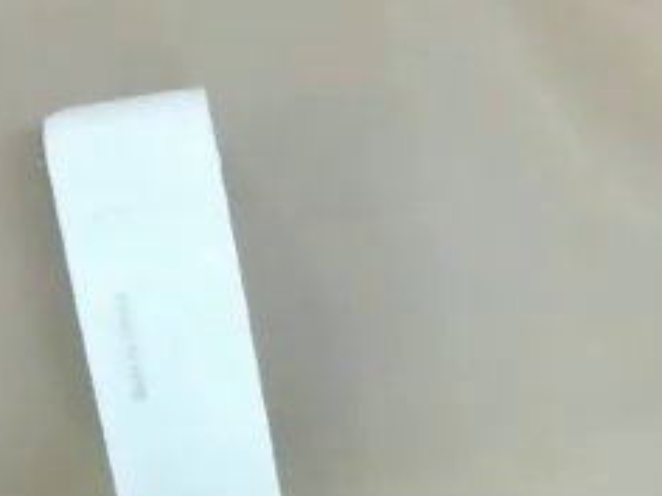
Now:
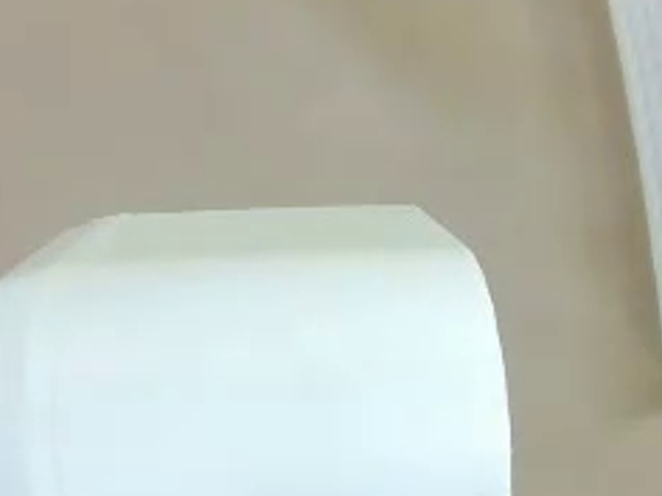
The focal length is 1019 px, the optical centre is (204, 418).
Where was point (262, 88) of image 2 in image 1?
[501, 181]
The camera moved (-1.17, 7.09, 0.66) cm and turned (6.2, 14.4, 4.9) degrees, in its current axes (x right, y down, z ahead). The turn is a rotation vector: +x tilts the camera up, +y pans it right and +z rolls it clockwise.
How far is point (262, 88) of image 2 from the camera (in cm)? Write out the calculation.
Match in image 1: (501, 181)
Lens distortion: too large to triangulate
Depth by eye: about 36.1 cm
